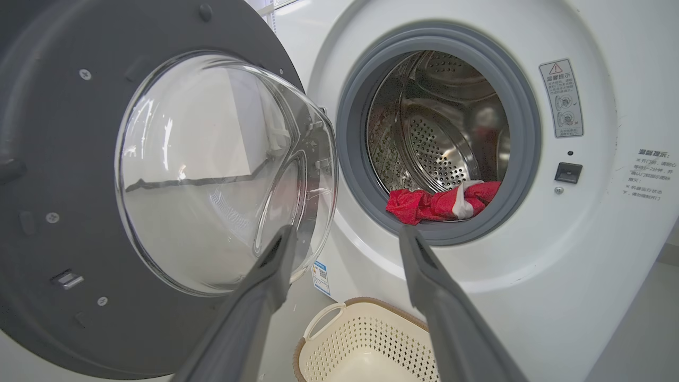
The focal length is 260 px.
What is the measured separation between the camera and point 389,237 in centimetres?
51.8

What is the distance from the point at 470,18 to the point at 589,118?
170 millimetres

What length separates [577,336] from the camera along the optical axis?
32.0cm

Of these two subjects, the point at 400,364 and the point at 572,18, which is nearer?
the point at 572,18

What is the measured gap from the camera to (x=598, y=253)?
276mm

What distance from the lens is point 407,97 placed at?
2.504 ft

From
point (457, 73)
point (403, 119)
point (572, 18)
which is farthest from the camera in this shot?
point (403, 119)

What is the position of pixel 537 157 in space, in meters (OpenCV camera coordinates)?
(0.237, -0.063, 0.301)

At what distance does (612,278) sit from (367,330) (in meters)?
0.448

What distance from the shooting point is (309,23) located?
0.439m

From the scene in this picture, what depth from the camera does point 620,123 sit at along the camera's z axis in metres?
0.228

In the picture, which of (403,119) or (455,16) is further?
(403,119)

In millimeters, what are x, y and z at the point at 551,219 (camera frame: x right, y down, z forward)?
(264, 10, 313)

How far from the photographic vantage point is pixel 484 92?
612mm

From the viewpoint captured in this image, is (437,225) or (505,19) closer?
(505,19)

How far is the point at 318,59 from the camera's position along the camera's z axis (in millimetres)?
457

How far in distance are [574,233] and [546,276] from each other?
6.5cm

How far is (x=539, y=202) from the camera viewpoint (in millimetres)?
317

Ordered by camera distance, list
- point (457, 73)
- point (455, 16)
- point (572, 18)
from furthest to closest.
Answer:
point (457, 73), point (455, 16), point (572, 18)

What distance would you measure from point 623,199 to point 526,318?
0.662 ft

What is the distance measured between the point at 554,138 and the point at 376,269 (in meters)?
0.373

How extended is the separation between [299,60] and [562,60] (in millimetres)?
400

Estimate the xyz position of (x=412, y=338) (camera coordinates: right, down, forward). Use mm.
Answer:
(154, 262, 529)
